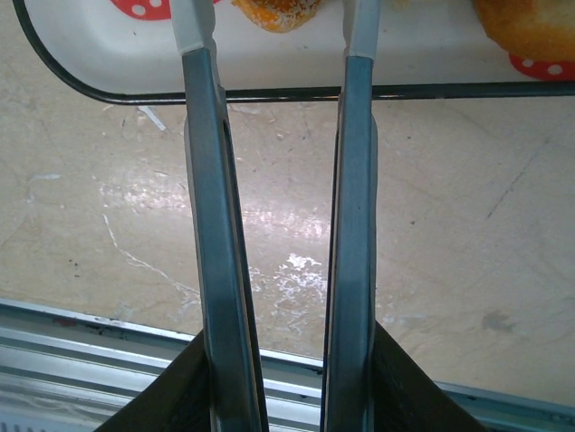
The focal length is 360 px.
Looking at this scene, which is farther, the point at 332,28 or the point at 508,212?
the point at 508,212

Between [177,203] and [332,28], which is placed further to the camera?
[177,203]

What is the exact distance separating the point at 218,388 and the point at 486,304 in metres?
0.208

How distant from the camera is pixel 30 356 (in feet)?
0.876

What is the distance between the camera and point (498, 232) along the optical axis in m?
0.207

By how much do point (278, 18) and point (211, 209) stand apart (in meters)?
0.106

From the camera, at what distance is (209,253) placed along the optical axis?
82 mm

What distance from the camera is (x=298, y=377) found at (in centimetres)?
26.2

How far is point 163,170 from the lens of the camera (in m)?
0.203

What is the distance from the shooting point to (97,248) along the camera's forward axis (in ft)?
0.739

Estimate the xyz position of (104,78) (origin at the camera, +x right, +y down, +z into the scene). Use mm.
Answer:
(-91, -69, 175)

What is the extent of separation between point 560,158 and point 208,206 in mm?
198

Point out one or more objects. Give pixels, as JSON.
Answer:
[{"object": "orange roll", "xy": [270, 10]}]

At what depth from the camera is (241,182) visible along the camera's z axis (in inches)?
7.99

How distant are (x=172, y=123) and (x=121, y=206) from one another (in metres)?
0.061

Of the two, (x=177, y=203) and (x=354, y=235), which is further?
(x=177, y=203)

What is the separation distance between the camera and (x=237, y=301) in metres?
0.080

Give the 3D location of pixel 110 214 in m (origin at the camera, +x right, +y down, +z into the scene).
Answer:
(-0.108, -0.001, 0.215)
